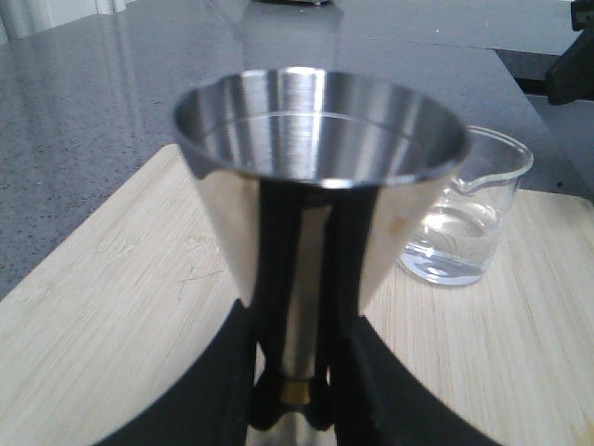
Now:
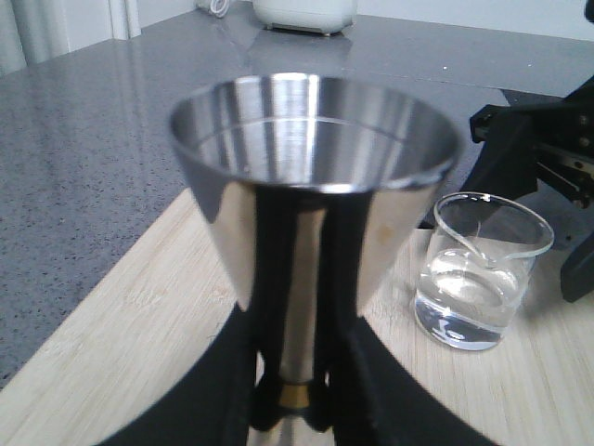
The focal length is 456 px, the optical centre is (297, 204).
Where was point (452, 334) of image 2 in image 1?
[433, 270]
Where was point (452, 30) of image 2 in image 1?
out of view
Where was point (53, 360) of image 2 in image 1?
[19, 305]
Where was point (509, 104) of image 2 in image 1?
[504, 65]
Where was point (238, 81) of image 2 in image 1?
moved
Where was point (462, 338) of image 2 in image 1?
[444, 274]
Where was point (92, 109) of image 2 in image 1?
[73, 79]
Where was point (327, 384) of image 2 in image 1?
on the gripper
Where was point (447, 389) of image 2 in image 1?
[427, 323]
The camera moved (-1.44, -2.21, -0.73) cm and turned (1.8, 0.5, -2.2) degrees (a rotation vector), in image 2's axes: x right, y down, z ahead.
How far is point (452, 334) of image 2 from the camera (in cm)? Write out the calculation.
Match in image 1: (433, 270)
Lens distortion: small
With the camera's turn undone = (433, 270) rotated by (-1.8, -0.5, 2.2) degrees = (426, 290)
Disparity in y = 290 - 334 = -44 px
Pixels from centre = 290 - 204 = 86 px
Depth = (focal length * move down - pixels from centre * move ahead) / disparity = (456 * (-2.21) - 86 * (-0.73)) / (-44) = (-1007.76 - (-62.78)) / (-44) = -944.98 / (-44) = 21.5 cm
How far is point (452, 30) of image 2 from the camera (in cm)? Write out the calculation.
Match in image 1: out of view, so can't triangulate
Estimated depth: about 116.7 cm
